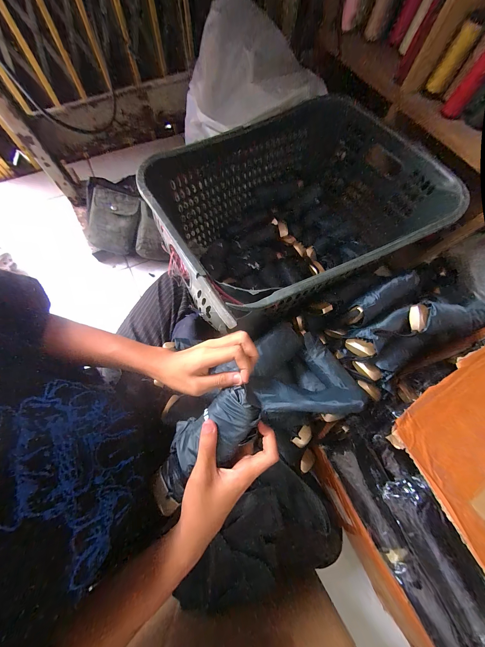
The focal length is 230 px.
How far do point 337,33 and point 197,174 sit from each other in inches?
21.79

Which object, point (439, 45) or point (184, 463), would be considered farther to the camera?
point (439, 45)

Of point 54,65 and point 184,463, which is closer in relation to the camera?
point 184,463

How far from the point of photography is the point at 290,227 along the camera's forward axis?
0.675 metres

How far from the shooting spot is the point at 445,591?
12.04 inches

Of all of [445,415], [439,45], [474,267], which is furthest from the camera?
[474,267]

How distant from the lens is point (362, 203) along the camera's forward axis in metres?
0.604

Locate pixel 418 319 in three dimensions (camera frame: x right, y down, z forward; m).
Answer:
(0.309, -0.008, 0.402)

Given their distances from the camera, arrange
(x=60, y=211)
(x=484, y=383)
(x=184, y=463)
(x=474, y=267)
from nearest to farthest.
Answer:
(x=184, y=463), (x=484, y=383), (x=474, y=267), (x=60, y=211)

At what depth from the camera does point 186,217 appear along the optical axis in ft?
1.892

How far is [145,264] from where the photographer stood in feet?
2.428

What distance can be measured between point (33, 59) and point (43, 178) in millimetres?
322

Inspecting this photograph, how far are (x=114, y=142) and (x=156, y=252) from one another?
0.437 m

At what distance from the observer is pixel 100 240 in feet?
2.133

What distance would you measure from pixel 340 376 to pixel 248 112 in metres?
0.691

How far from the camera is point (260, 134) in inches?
20.50

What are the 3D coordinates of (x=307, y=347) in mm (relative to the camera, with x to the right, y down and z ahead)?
(123, 45, 432)

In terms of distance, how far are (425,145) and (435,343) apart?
44.9 cm

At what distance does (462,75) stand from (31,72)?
1080 mm

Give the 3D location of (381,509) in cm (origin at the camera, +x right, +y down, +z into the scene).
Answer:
(21.2, 28.3, 34.9)

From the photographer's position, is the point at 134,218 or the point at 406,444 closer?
the point at 406,444

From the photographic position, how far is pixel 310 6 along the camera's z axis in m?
0.539

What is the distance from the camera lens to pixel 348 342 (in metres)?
0.414
